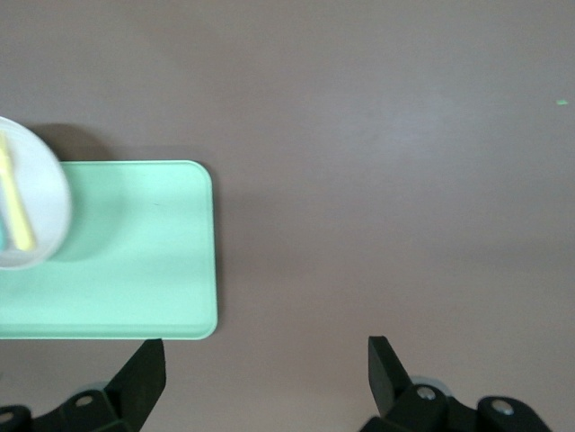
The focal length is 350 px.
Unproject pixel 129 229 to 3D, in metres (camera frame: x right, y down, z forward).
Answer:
(-0.232, 0.017, 0.502)

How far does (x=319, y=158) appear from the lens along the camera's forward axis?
18.97 inches

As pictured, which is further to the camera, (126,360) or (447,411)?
(126,360)

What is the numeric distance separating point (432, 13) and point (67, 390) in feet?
2.54

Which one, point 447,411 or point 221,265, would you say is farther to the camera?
point 221,265

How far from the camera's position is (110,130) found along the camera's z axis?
1.584 ft

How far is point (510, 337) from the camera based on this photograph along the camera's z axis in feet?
1.70

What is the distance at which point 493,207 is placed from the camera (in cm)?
48.6

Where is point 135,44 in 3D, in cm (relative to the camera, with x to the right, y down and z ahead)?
(-20.8, -23.2, 46.4)

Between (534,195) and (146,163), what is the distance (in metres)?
0.54

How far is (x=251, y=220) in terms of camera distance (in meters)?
0.50

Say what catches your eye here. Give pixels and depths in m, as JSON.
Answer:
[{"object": "plate", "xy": [41, 207], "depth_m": 0.490}, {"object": "tray", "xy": [135, 261], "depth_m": 0.510}]

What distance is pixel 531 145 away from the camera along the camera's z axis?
1.542ft

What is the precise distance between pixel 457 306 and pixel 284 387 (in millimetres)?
292

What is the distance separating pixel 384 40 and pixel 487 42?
0.14 meters

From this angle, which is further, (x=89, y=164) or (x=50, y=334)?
(x=50, y=334)

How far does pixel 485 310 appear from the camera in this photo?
51.1cm

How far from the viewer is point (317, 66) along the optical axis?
0.46 metres
